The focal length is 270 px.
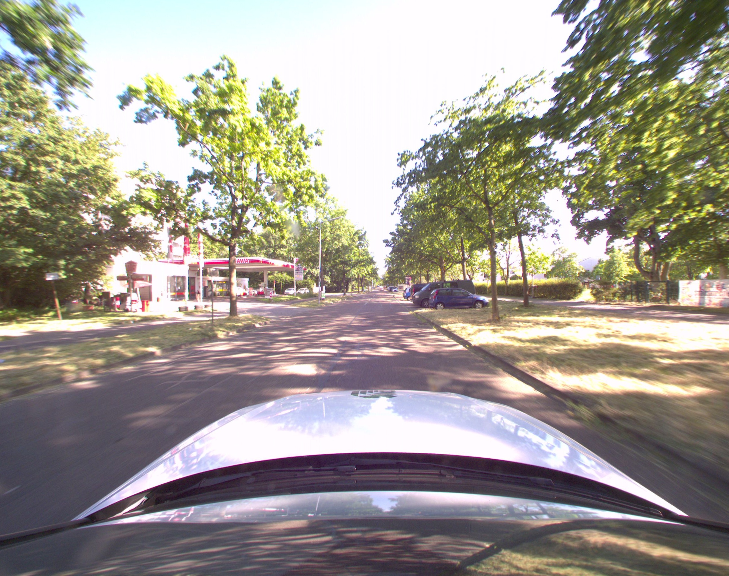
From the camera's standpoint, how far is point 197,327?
11.3 metres

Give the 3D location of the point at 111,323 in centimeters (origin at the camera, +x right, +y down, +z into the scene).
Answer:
(-1214, 174, 1282)

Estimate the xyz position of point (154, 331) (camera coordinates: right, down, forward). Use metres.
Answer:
(-8.35, 1.72, 10.60)

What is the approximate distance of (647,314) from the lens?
40.2 ft

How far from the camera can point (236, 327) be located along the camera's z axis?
1175cm

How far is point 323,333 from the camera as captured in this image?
9.70 m

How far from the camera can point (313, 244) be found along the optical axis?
30.2 meters

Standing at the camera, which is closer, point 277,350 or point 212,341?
point 277,350

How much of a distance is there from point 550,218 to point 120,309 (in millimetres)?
29505

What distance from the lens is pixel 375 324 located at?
11.6 m

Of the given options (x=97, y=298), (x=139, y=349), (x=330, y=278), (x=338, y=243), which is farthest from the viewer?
(x=330, y=278)

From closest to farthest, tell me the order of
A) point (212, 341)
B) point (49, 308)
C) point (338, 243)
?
point (212, 341) < point (49, 308) < point (338, 243)

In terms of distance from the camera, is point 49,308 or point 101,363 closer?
point 101,363

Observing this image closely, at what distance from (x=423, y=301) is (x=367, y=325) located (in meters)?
9.61

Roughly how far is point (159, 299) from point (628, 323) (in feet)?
127

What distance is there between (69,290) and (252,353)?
18329mm

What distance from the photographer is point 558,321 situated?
10.7 metres

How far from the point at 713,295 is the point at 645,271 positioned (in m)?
4.49

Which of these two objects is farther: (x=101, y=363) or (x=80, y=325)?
(x=80, y=325)

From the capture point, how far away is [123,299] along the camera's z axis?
1969cm

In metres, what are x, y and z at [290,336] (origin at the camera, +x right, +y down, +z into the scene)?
(-2.72, 1.71, 9.40)

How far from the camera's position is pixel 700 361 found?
4.92 metres

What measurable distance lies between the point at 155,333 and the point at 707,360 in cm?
1485
